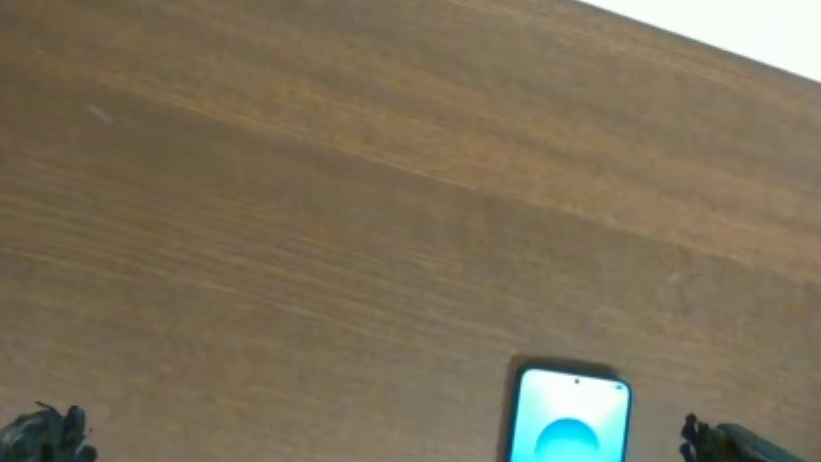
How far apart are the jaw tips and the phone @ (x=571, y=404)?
0.343 meters
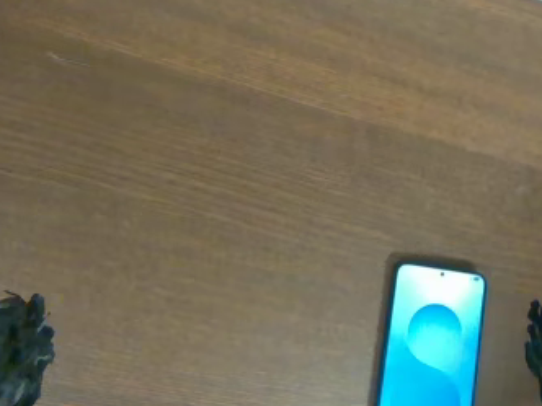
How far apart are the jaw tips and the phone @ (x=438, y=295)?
0.343 meters
